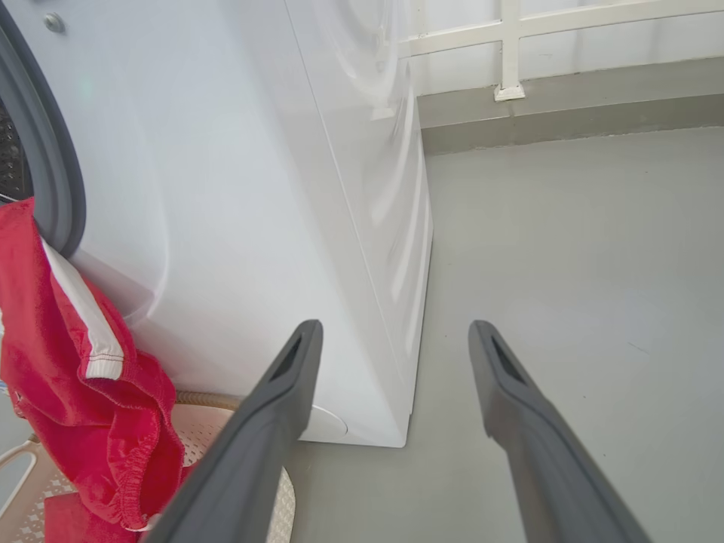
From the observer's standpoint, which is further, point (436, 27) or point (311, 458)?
point (436, 27)

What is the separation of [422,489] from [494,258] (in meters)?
0.387

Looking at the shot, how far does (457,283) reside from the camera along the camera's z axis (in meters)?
0.608

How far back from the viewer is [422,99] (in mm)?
1003

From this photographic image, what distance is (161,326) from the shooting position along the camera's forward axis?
311 mm

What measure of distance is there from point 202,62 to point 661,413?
0.511 meters

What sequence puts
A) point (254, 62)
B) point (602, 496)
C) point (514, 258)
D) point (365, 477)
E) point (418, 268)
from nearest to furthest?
1. point (602, 496)
2. point (254, 62)
3. point (365, 477)
4. point (418, 268)
5. point (514, 258)

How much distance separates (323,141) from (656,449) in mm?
436

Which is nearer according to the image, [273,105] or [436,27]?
[273,105]

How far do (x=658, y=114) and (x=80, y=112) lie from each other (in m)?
1.060

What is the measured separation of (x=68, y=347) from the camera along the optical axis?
29.6 cm

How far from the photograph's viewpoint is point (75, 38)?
172 millimetres

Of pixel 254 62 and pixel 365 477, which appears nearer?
pixel 254 62

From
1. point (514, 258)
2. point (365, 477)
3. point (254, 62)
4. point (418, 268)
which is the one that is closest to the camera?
point (254, 62)

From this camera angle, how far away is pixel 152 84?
0.167 m

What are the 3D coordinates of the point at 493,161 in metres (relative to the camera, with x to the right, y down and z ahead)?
(0.317, -0.267, 0.879)

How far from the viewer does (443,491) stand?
15.05 inches

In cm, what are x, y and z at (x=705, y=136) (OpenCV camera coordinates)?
(75.4, -29.8, 75.1)

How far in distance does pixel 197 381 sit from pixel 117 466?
9.1cm

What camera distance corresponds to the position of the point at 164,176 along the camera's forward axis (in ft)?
0.661

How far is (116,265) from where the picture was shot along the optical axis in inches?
11.56

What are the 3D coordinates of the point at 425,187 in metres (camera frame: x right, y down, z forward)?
(0.105, -0.139, 0.610)

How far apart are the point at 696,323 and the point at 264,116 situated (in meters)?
0.564
